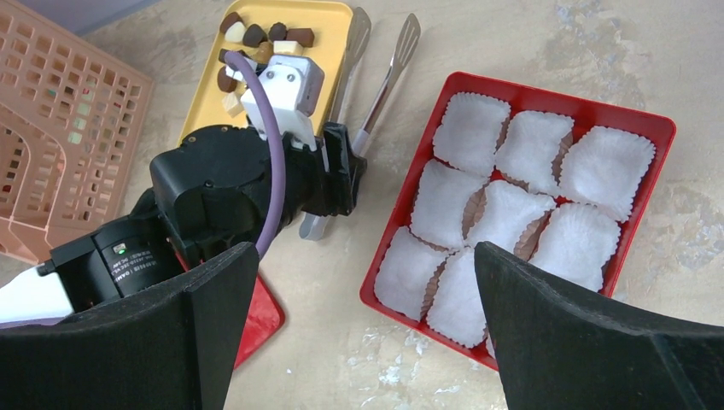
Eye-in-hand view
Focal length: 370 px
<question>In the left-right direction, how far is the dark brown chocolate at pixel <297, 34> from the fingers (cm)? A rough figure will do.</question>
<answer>9 centimetres left</answer>
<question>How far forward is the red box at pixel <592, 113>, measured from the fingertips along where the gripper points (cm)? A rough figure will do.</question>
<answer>20 centimetres</answer>
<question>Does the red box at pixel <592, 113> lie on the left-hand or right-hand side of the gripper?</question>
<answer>right</answer>
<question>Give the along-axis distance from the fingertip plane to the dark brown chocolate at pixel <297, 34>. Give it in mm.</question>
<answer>409 millimetres</answer>
